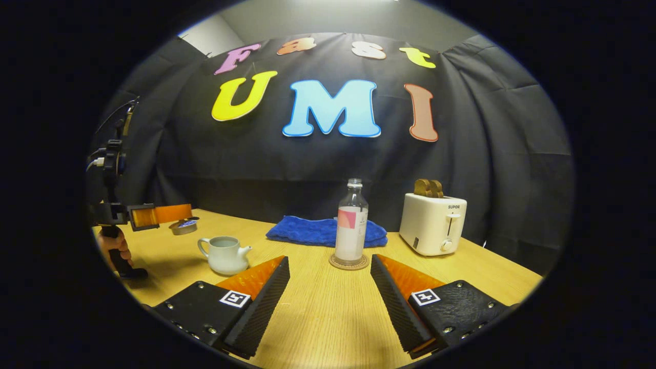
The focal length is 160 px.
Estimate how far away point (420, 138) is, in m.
0.554
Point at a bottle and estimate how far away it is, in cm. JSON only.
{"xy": [354, 206], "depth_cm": 29.5}
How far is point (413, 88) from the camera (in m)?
0.545
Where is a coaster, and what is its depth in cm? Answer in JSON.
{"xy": [363, 263], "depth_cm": 31.9}
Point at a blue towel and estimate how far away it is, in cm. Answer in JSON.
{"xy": [301, 231], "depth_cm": 45.9}
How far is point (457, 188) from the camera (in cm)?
55.5
